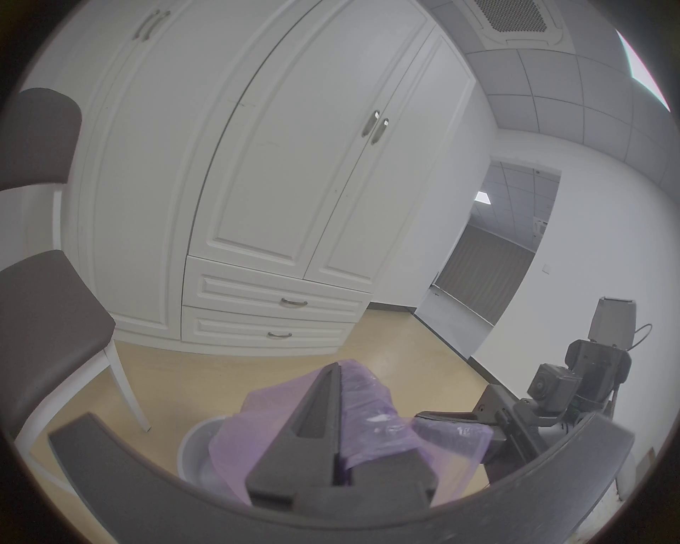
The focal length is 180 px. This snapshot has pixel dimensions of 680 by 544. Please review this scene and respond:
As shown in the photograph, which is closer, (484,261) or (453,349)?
(453,349)

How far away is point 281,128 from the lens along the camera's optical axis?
0.410m

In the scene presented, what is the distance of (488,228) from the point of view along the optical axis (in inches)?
202.14

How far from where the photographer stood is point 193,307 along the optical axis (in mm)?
520

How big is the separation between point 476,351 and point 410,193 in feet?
6.320

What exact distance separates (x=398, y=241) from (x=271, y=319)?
25.68 inches

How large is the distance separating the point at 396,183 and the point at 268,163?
1.582 ft

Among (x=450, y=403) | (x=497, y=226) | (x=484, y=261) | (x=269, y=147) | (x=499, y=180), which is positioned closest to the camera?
(x=269, y=147)

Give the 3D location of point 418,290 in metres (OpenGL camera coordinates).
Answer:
(1.024, -0.227, -2.267)

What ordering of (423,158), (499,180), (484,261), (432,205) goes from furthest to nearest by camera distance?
(484,261) → (499,180) → (432,205) → (423,158)

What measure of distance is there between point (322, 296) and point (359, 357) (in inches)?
23.48

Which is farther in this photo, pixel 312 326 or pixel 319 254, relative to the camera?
pixel 312 326

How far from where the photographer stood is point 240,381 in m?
0.617

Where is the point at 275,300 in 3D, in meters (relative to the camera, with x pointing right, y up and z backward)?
(-0.243, -0.106, -0.663)

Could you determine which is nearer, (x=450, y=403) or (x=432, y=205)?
(x=450, y=403)

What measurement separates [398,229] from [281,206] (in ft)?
1.699

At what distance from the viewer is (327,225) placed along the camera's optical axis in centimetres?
62.7

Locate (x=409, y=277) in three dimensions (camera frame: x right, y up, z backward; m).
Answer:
(0.797, -0.054, -2.022)

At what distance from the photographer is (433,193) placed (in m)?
1.584

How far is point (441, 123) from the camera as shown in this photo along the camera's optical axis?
0.611 m

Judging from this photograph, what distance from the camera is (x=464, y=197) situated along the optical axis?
1.853 m

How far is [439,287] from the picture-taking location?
6.284m

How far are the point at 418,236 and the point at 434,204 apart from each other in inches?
14.03
